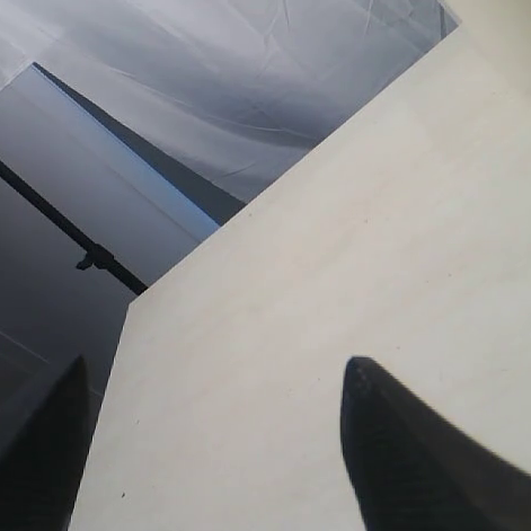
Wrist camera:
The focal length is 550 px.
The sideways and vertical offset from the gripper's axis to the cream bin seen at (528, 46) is 21.0 cm to the right and 6.5 cm up.
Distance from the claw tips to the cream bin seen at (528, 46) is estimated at 36.8 cm.
